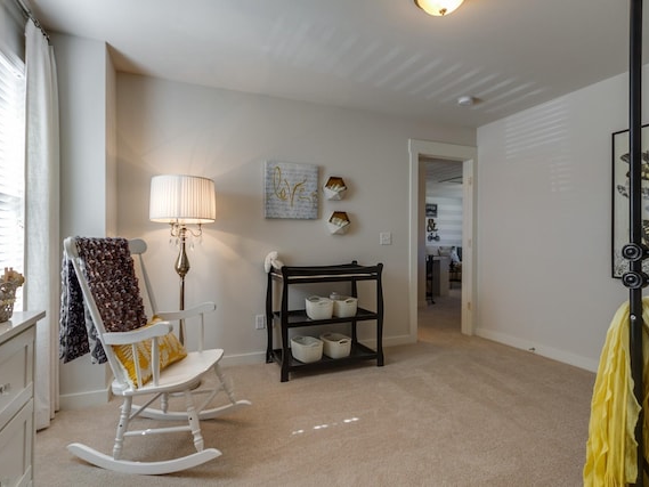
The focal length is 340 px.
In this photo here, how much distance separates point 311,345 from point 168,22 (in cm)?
232

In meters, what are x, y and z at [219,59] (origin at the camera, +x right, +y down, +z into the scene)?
(-0.73, -1.27, 2.30)

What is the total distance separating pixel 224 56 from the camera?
7.40 feet

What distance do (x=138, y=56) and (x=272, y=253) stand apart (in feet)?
5.51

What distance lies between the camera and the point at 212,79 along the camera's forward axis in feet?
8.46

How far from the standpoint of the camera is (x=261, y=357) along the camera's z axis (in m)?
2.86

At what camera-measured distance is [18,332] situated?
1055 millimetres

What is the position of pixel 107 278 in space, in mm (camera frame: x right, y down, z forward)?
(-1111, 182, 1688)

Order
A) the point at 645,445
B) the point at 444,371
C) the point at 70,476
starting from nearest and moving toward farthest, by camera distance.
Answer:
the point at 645,445
the point at 70,476
the point at 444,371

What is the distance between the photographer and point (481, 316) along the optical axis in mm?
3732

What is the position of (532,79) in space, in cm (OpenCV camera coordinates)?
(161, -127, 265)

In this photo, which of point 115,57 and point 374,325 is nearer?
point 115,57

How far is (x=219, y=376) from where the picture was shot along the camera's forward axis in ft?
6.21

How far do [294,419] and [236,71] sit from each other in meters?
2.39

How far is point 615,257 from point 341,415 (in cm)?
239

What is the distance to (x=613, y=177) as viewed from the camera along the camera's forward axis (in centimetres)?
264

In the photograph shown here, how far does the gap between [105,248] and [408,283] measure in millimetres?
2679

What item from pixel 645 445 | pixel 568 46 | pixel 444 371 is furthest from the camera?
pixel 444 371

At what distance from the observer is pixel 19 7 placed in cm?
173

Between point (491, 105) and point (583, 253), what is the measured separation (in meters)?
1.51

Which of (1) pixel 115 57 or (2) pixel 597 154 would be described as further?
(2) pixel 597 154

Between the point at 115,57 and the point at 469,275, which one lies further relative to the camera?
the point at 469,275

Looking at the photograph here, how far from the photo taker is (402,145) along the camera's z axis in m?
3.42
